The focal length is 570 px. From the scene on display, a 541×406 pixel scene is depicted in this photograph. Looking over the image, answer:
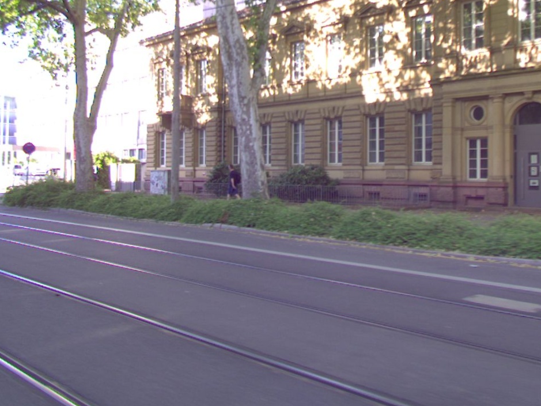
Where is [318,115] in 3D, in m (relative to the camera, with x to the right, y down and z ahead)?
(2.44, -4.31, 28.72)

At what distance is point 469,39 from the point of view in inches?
881

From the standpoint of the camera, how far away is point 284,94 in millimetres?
30430

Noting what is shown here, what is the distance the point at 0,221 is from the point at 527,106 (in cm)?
1837

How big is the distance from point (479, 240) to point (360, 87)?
16787 mm

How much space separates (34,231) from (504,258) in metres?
11.0

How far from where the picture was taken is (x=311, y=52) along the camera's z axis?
29.0 metres

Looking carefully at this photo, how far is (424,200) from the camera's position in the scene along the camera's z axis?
24.8 m

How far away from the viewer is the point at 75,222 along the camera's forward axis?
1801 cm

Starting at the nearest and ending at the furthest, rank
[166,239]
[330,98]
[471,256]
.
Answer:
[471,256] → [166,239] → [330,98]

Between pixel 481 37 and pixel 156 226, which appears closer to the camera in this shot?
pixel 156 226

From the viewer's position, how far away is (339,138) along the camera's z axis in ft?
112

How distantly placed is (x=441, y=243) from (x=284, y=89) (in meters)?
20.6

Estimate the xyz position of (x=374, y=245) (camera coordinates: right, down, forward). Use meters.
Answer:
(2.19, 0.87, 12.10)

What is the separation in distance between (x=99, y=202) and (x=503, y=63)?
16001 millimetres

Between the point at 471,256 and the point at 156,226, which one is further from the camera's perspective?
the point at 156,226

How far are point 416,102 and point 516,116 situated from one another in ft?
14.8

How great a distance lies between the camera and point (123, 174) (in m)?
42.5

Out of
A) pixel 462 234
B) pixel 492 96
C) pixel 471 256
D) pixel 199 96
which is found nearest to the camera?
pixel 471 256

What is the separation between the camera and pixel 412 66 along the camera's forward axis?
2453cm

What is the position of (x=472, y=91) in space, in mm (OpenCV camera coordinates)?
(7871, -4206, 21709)

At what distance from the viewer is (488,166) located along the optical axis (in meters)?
24.8

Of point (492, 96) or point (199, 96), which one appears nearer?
point (492, 96)
